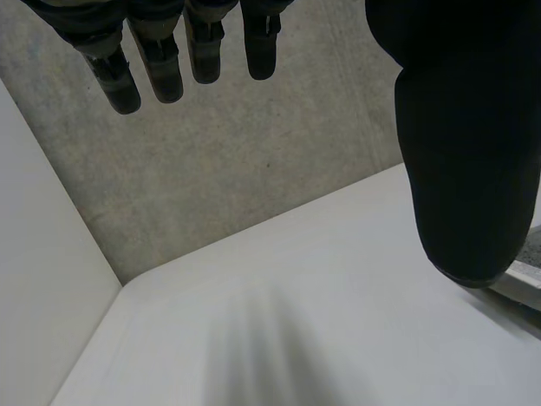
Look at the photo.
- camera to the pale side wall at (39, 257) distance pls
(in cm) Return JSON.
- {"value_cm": 47.2}
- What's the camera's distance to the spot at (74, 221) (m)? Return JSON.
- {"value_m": 0.598}
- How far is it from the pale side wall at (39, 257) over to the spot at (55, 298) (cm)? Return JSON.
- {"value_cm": 6.3}
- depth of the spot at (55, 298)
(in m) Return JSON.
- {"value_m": 0.468}
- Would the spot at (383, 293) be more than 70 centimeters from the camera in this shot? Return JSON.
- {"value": false}
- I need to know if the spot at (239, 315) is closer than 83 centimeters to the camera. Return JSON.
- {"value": true}
